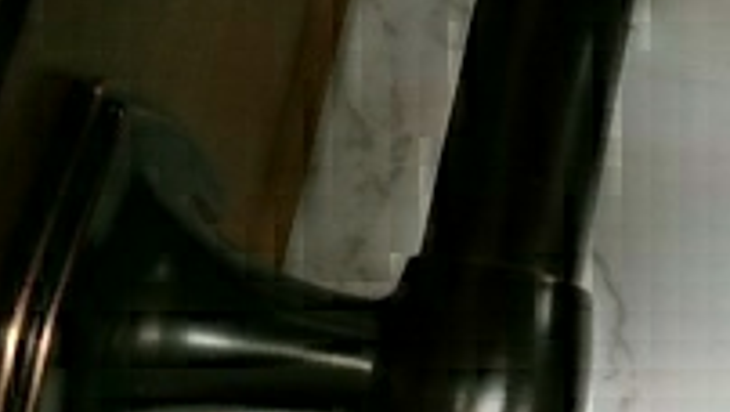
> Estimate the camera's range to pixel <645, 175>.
223 mm
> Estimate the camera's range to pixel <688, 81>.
225 mm
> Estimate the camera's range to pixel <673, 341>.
217 mm
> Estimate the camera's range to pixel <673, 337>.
217 mm
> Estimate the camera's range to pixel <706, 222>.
220 mm
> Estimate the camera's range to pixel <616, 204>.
222 mm
